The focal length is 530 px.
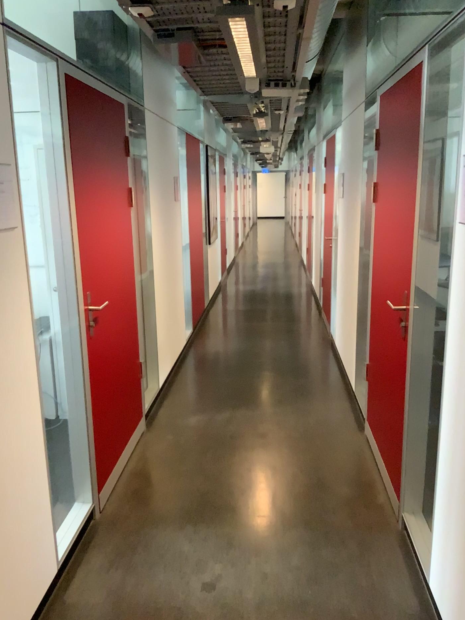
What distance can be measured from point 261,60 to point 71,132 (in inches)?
46.3

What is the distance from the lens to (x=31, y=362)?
1.92 meters

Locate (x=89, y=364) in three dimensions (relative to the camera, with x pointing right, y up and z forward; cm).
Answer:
(-69, -26, 258)

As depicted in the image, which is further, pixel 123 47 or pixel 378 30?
pixel 123 47

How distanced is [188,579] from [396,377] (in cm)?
134

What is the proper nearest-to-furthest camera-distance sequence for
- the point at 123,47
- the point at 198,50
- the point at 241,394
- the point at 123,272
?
the point at 198,50
the point at 123,272
the point at 123,47
the point at 241,394

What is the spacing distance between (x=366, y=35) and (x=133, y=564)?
3.45 meters

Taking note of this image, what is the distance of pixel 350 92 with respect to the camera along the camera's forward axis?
3.83 m

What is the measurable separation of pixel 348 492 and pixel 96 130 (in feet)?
7.55

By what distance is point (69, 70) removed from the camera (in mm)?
2341

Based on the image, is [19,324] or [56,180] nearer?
[19,324]

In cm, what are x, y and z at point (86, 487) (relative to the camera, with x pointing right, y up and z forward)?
(-72, -87, 265)

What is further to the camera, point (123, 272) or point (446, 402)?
point (123, 272)

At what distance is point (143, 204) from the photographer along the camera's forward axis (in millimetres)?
3640

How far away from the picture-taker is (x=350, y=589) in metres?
2.20

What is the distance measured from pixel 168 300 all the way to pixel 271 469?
6.38ft

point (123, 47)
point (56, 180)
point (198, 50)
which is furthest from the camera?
point (123, 47)

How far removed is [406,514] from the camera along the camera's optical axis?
251cm

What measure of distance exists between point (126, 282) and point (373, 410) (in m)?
1.65

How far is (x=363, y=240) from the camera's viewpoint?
3655 mm

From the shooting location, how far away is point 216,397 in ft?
13.8

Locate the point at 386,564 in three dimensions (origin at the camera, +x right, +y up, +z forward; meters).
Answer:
(0.66, -1.10, 2.33)

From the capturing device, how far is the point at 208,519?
268 centimetres
